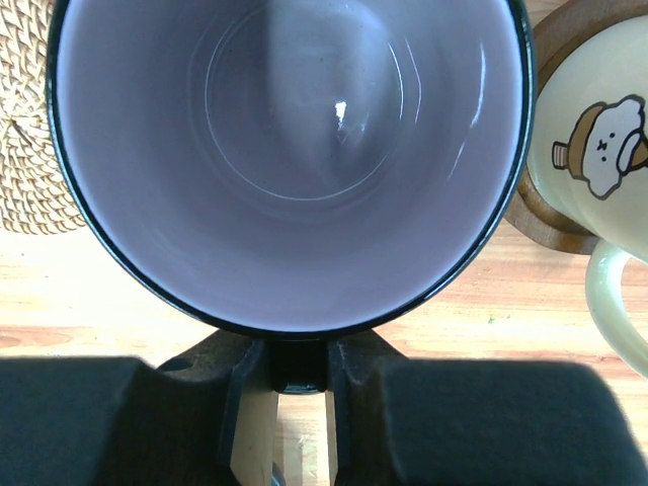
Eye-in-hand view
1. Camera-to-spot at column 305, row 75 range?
5.6 in
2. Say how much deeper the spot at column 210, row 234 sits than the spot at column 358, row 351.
0.8 in
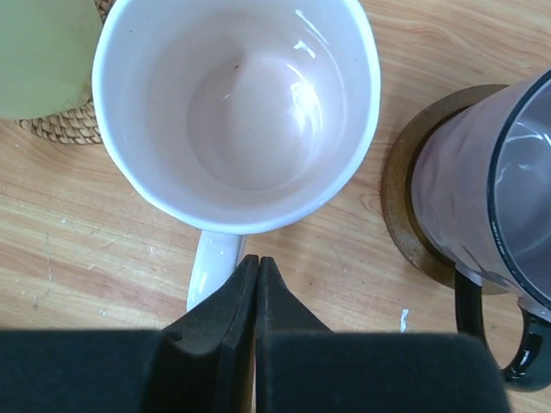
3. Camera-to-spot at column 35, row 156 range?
8.5 in
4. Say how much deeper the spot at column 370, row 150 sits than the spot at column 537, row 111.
1.4 in
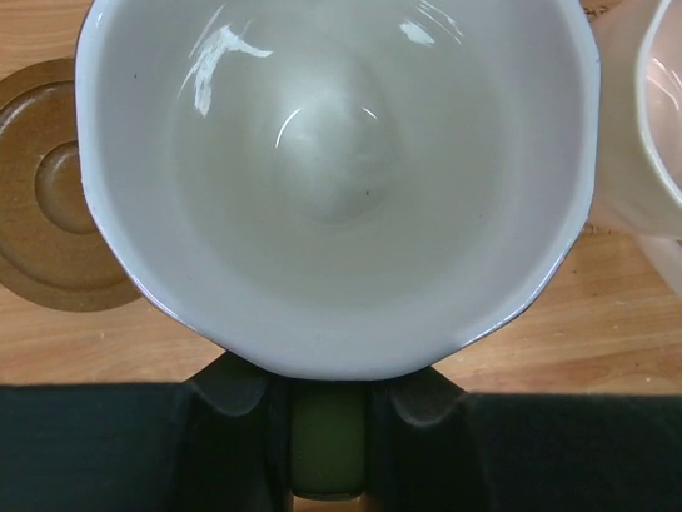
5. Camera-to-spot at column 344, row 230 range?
4.4 in
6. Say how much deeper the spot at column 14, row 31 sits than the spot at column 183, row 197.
4.5 in
